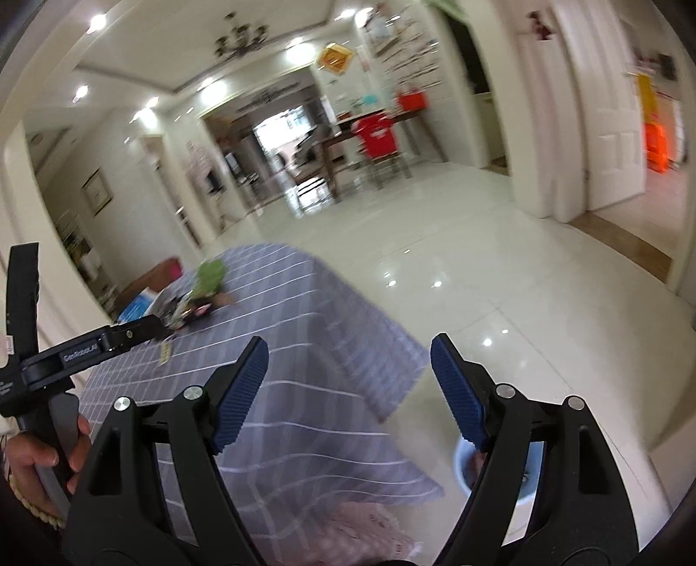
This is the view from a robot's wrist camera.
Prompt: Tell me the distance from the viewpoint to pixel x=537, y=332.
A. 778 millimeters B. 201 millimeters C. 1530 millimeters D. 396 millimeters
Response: A

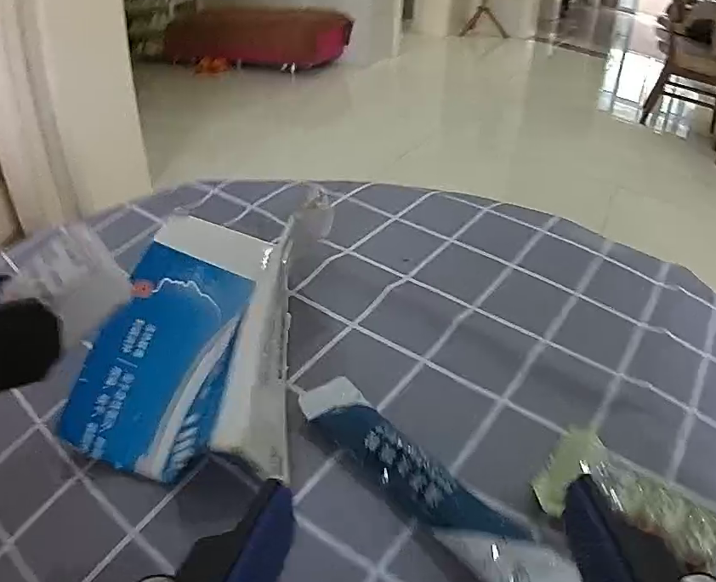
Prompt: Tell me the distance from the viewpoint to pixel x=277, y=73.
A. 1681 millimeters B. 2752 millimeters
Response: B

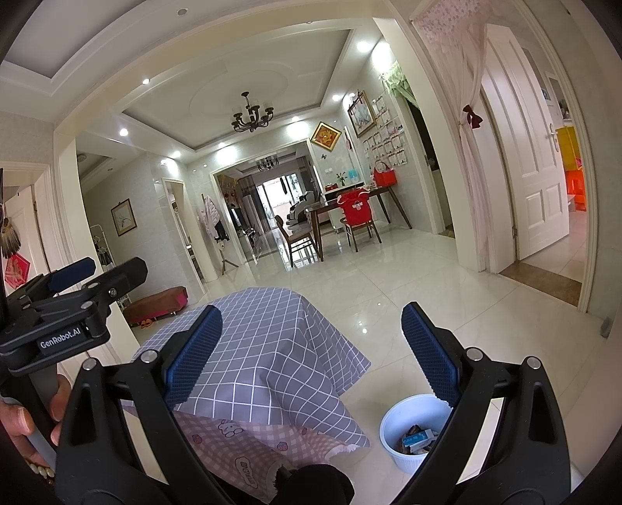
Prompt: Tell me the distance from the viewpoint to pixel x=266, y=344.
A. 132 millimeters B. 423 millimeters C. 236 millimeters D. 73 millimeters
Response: B

